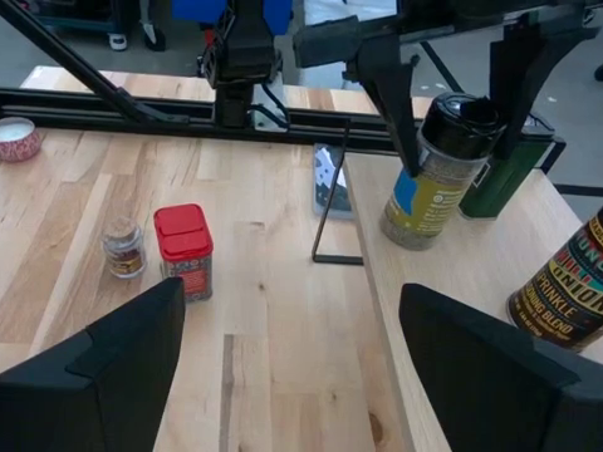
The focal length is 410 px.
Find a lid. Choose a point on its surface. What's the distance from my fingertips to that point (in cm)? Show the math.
Where the fingertips would meet: at (296, 298), depth ~ 10.9 cm
Lid: at (181, 225), depth ~ 38.5 cm
Ahead = object depth - fingertip depth = 38.5 - 10.9 = 27.6 cm
Right of the fingertips ~ -8.2 cm
Down from the fingertips ~ -2.2 cm
Distance = sqrt(ahead**2 + right**2 + down**2) = sqrt(27.6**2 + (-8.2)**2 + (-2.2)**2) = 28.9 cm
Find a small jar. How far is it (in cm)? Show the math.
Pixel: (122, 237)
Edges: (104, 250), (143, 245)
Apparent size = sqrt((143 - 104)**2 + (250 - 245)**2) = 39 px
Physical size ~ 3.8 cm
Distance = focal length * physical size / apparent size = 410 * 3.8 / 39 = 39.9 cm
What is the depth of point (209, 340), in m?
0.397
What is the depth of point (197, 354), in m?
0.386
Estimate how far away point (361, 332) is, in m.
0.419
